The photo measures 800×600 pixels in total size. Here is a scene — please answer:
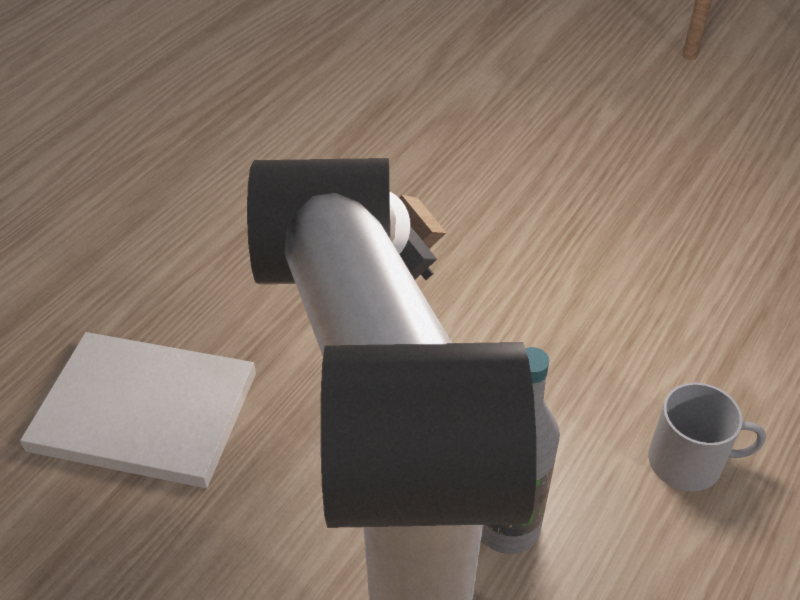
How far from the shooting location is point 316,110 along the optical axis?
64.96 inches

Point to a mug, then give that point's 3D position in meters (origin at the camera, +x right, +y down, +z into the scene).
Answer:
(700, 423), at (0.368, 0.151, 1.162)

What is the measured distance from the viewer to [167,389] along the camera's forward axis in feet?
3.96

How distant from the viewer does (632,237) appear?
4.680 feet

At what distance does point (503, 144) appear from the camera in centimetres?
158.2

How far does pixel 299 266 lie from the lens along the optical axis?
0.70m

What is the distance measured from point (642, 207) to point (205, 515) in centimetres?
80.8

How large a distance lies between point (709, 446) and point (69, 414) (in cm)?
76.7

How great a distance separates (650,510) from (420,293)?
0.60m

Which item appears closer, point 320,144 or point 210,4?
point 320,144

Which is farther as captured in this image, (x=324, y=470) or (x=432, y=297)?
(x=432, y=297)

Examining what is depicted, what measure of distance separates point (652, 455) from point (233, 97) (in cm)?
97.1

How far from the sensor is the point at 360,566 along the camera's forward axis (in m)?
1.06

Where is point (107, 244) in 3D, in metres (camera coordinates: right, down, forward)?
(-0.439, -0.083, 1.424)

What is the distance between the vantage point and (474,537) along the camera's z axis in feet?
1.99

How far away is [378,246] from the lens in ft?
2.24

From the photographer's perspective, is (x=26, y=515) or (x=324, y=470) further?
(x=26, y=515)

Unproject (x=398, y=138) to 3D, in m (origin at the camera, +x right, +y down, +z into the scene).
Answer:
(-0.003, -0.272, 1.595)
